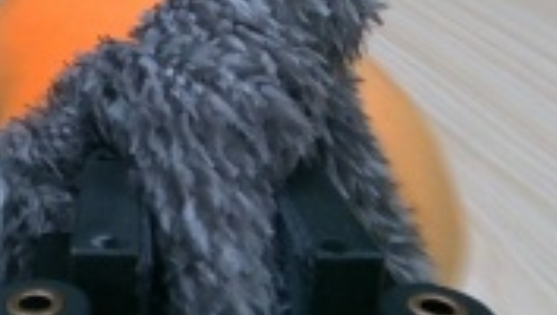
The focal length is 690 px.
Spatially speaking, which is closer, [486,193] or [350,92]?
[350,92]

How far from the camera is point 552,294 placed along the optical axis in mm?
243

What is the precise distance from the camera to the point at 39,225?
0.088 metres

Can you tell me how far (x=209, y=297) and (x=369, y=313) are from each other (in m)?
0.017

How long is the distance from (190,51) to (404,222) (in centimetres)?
4.0

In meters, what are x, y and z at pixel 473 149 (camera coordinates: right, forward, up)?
(0.075, 0.296, 0.003)

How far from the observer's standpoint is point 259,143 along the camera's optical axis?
8.7 centimetres

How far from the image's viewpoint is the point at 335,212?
8.3 centimetres

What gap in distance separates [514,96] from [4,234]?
0.915 ft

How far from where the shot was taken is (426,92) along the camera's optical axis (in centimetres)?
32.3

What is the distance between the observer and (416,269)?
103 mm

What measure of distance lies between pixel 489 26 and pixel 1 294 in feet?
1.123

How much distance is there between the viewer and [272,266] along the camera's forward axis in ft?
0.268

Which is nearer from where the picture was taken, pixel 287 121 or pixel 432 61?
pixel 287 121

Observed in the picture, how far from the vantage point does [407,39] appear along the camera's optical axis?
0.356 meters

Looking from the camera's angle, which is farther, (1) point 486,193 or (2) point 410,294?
(1) point 486,193

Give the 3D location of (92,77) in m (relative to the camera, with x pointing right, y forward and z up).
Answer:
(-0.025, 0.091, 0.011)
